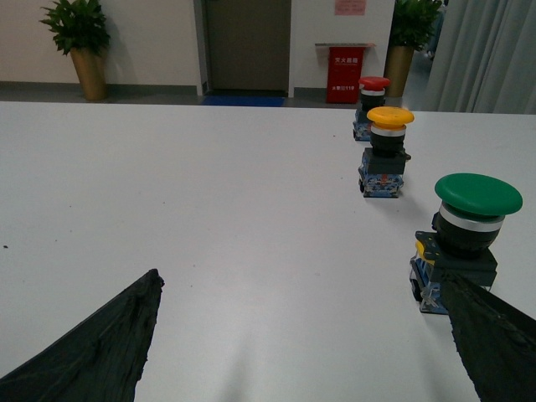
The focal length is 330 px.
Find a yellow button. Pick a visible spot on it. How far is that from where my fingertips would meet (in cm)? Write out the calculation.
Where the fingertips would meet: at (294, 279), depth ≈ 10.0 cm
Yellow button: at (389, 117), depth ≈ 26.7 cm
Forward = object depth − fingertip depth = 26.7 − 10.0 = 16.7 cm
Right of the fingertips ≈ 9.0 cm
Down from the fingertips ≈ -9.3 cm
Total distance = √(forward² + right² + down²) = √(16.7² + 9.0² + (-9.3)²) = 21.1 cm
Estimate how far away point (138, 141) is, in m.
0.442
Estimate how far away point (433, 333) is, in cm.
18.9
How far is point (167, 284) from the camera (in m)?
0.222
